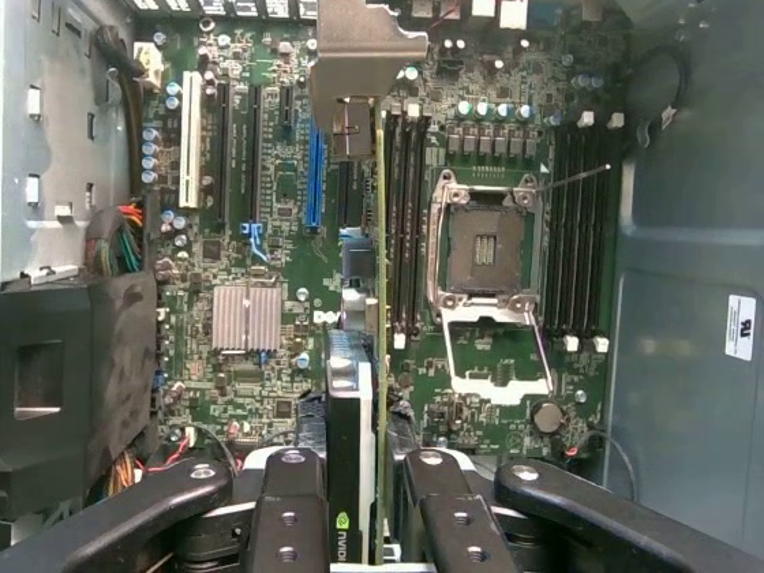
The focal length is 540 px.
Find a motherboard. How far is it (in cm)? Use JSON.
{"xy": [198, 258], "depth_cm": 35.8}
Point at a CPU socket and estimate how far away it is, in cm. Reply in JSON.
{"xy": [487, 247], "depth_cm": 36.2}
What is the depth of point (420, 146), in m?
0.355
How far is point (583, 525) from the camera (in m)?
0.087
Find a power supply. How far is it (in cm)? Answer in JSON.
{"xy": [0, 124], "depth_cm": 21.0}
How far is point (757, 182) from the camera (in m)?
0.251
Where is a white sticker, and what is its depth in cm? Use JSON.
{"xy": [738, 329], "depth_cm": 25.8}
